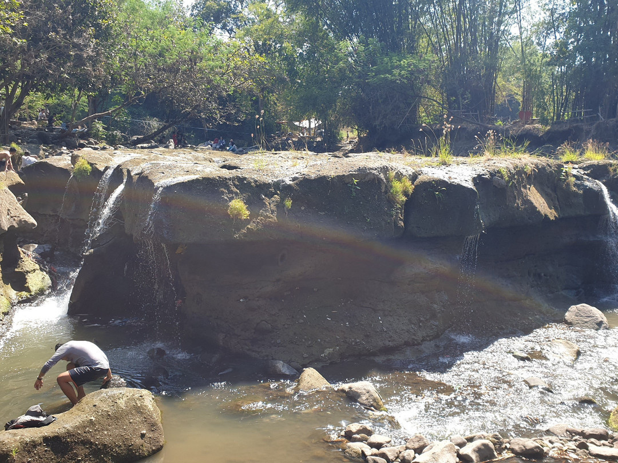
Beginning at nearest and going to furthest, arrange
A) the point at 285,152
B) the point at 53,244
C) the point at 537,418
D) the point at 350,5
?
the point at 537,418 < the point at 285,152 < the point at 53,244 < the point at 350,5

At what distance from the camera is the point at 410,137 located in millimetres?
22625

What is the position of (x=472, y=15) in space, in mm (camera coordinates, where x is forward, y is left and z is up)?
(22203, -6999, 9198)

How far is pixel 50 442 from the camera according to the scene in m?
4.17

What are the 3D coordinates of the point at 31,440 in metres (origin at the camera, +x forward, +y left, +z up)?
(4.08, 2.18, -1.64)

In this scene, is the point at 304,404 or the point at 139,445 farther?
the point at 304,404

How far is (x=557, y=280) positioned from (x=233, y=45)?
16663 millimetres

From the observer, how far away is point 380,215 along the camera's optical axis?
7.45 m

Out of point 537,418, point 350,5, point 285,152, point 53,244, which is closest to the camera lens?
point 537,418

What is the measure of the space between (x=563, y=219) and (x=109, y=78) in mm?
14779

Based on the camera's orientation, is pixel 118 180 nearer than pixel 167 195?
No

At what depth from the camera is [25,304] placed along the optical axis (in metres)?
9.59

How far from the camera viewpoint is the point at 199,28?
29141 mm

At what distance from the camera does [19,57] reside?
14141mm

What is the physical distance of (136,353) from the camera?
7.32 metres

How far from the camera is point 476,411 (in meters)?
5.79

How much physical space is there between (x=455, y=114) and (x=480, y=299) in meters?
15.1

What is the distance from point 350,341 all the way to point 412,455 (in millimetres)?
2848

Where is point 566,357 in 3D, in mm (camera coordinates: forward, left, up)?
(7312, -3617, -1766)

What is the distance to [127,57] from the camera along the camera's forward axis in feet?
59.9

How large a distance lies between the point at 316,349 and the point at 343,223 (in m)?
1.79

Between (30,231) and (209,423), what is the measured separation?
8.02 metres
